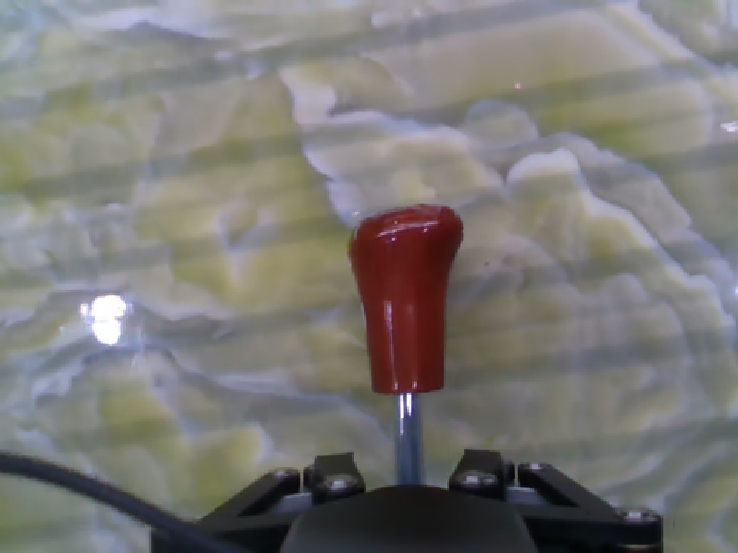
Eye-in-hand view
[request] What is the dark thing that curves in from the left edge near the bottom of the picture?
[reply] It looks like a black cable.
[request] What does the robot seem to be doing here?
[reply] gripping a tool or lever
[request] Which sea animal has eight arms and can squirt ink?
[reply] an octopus
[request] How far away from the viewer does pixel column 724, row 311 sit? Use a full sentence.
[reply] The photo places pixel column 724, row 311 at a depth of 11.7 inches.
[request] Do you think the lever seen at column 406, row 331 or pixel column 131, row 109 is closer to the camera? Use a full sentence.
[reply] Of the lever seen at column 406, row 331 and pixel column 131, row 109, the shallower in depth is the lever seen at column 406, row 331.
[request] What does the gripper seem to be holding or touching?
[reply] a metal rod with a red handle
